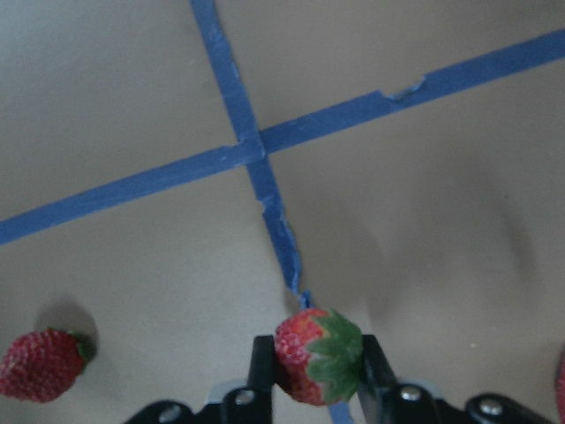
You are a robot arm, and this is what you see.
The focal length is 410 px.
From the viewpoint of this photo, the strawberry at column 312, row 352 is 13.1 centimeters away.
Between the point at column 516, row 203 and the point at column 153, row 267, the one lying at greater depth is the point at column 153, row 267.
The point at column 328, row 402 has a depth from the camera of 13.3 centimeters.
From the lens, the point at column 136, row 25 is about 16.2 centimeters away.
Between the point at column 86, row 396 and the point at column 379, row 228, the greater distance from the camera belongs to the point at column 86, row 396.
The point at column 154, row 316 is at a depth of 18.5 centimeters.
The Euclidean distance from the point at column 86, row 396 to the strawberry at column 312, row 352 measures 13.3 centimeters.
